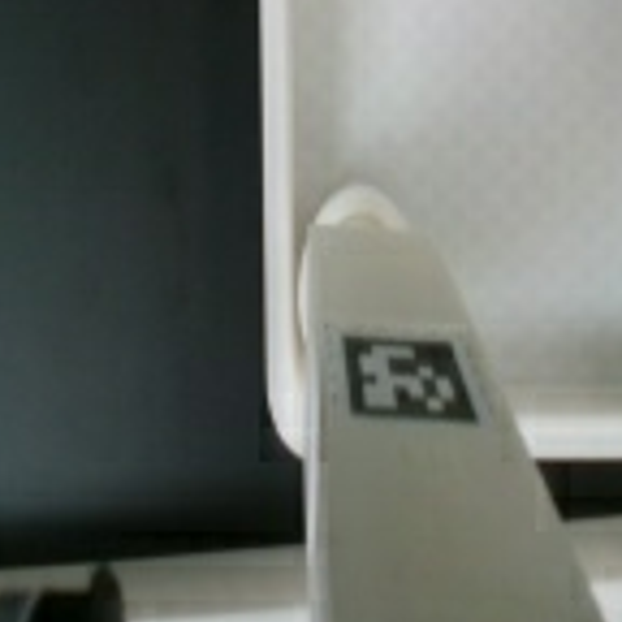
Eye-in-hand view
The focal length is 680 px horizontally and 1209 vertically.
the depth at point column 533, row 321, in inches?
about 8.2 in

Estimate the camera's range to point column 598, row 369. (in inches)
about 8.2 in

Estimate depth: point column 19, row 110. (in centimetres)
about 21.3 cm

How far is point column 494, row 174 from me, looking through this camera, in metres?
about 0.206 m

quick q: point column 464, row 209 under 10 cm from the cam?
no

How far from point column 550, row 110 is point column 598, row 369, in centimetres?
about 4.8 cm

